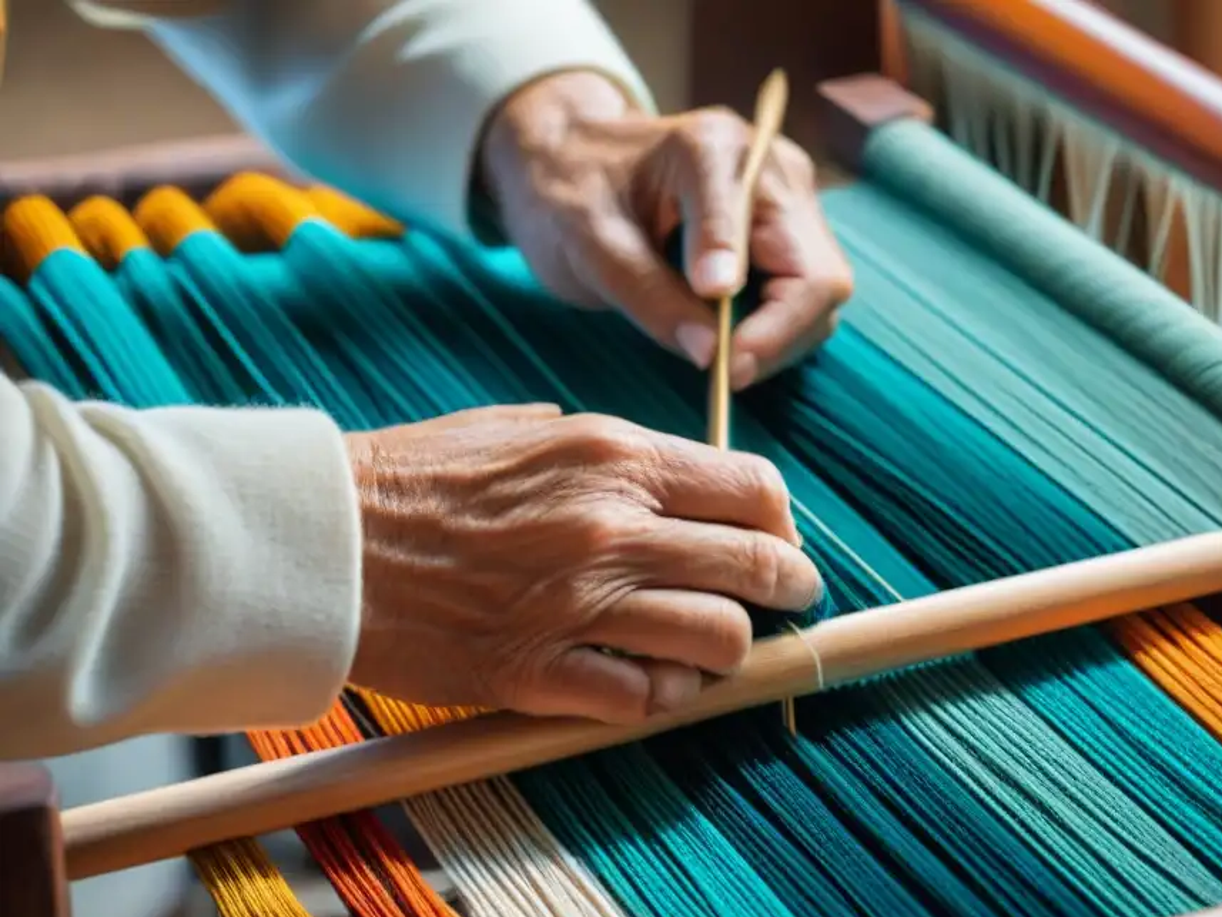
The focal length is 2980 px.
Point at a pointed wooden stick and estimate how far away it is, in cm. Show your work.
Position in the image: (745, 211)
Opposite edges: (710, 442), (777, 69)
Apparent size = √((777 − 710)² + (442 − 69)²) = 379 px
Actual size ≈ 13.0 cm
Distance = focal length × actual size ÷ apparent size = 2980 × 13.0 ÷ 379 = 102.2 cm
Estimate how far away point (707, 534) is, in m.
0.848
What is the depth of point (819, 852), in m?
0.823
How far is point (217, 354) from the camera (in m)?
1.009
